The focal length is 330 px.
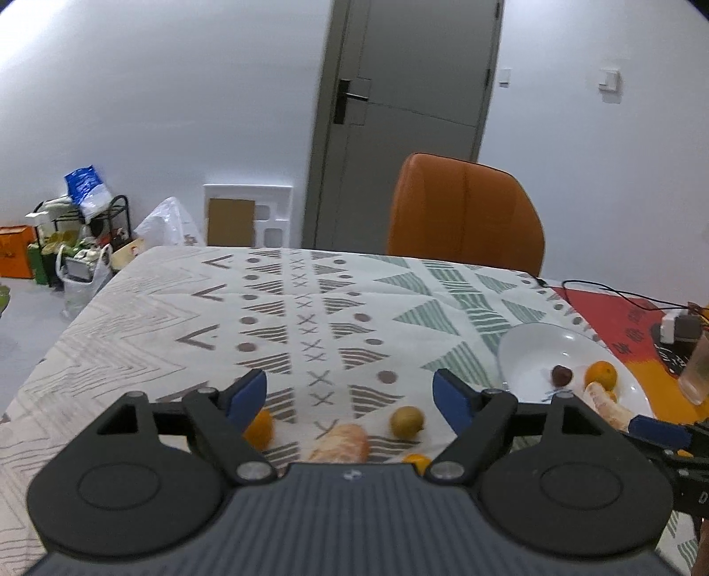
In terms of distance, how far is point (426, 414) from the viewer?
0.857 feet

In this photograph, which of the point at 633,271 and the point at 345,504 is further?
the point at 633,271

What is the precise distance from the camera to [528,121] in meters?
1.170

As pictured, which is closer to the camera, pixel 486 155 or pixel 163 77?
pixel 163 77

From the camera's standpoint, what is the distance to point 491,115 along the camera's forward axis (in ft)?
4.741

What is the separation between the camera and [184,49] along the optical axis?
1.100m

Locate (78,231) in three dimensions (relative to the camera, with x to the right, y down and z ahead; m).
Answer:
(-1.529, -0.358, 1.346)

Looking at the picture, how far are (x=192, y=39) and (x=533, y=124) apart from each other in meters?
1.628

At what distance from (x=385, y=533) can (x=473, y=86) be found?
1888mm

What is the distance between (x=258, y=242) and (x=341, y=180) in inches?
21.11

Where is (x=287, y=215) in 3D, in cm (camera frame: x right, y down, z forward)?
(-32.6, -41.0, 163.1)

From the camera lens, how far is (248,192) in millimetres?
1533

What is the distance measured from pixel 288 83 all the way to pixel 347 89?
0.282 metres

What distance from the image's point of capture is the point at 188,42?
3.561ft

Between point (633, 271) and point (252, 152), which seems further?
point (252, 152)

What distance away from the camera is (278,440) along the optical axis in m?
0.223

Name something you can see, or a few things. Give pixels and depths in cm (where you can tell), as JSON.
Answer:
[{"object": "charger", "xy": [674, 328]}, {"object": "glass", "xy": [698, 372]}, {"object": "plate", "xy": [532, 350], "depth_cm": 32.9}, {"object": "green fruit", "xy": [407, 422], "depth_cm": 23.3}]

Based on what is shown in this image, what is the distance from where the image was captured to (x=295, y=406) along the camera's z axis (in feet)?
0.815
